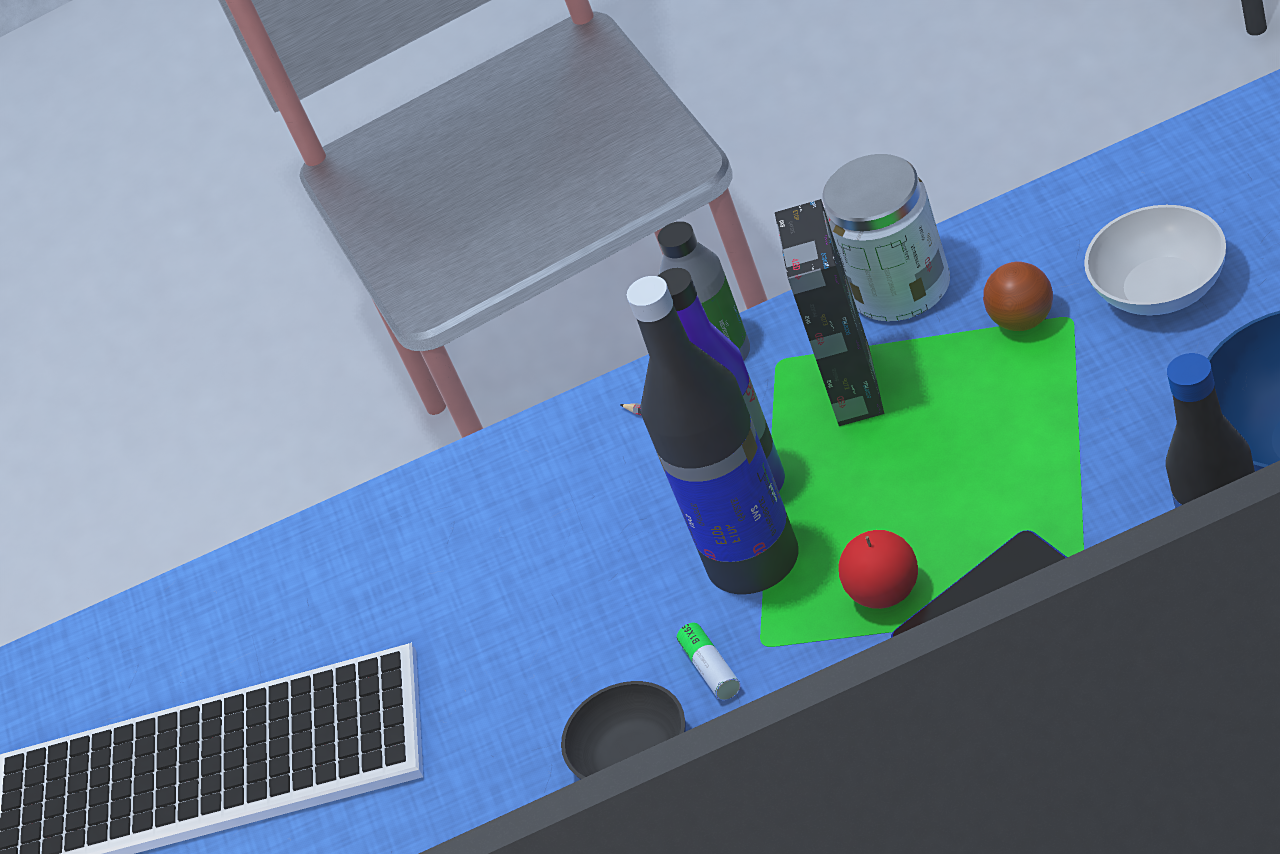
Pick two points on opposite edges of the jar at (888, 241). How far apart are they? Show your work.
Physical size ≈ 13.9 cm
Edges: (862, 157), (912, 316)
Size in pixels = sqrt((912 - 862)^2 + (316 - 157)^2) = 167 px
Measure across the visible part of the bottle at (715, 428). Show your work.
Physical size ≈ 7.5 cm
Edges: (656, 451), (749, 416)
Size in pixels = sqrt((749 - 656)^2 + (451 - 416)^2) = 99 px
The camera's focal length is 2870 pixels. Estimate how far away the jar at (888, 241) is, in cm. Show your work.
Depth = focal length * physical size / size in pixels = 2870 * 13.9 / 167 = 238.9 cm
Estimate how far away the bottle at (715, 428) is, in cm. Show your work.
Depth = focal length * physical size / size in pixels = 2870 * 7.5 / 99 = 217.4 cm
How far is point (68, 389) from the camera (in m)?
4.134
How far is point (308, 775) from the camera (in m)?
2.228
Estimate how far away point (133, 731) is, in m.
2.317
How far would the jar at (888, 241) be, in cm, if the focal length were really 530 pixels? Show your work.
Depth = focal length * physical size / size in pixels = 530 * 13.9 / 167 = 44.1 cm
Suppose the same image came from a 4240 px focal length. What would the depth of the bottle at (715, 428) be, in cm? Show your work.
Depth = focal length * physical size / size in pixels = 4240 * 7.5 / 99 = 321.2 cm
